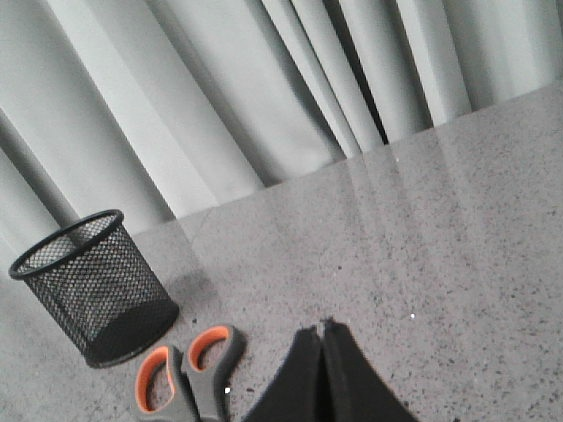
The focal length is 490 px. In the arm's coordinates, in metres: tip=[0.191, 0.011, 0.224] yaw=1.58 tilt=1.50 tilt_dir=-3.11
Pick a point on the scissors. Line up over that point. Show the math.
Scissors: pixel (194, 410)
Going straight down, the gripper lands: below the picture
Gap right in the picture: about -0.123 m
Gap up in the picture: about 0.123 m
Picture right, in the arm's axes = (cos(yaw), sin(yaw)) = (cos(1.58), sin(1.58)) = (-0.009, 1.000)
Picture up, in the arm's axes = (-sin(yaw), cos(yaw)) = (-1.000, -0.009)
Move = gap right * picture right + gap up * picture up = -0.123 * (-0.009, 1.000) + 0.123 * (-1.000, -0.009) = (-0.122, -0.124) m
New position = tip + move = (0.191, 0.011) + (-0.122, -0.124) = (0.069, -0.113) m
Distance to move = sqrt((-0.122)^2 + (-0.124)^2) = 0.174 m
Lined up before moving (within 0.02 m)? 0.174 >= 0.02, so no
